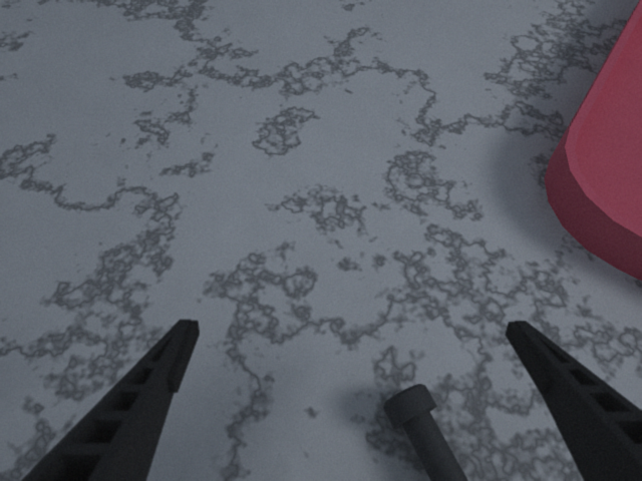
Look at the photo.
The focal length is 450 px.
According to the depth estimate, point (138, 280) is 17.3 centimeters from the camera.
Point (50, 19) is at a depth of 26.9 centimeters.
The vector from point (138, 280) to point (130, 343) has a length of 2.6 centimeters.
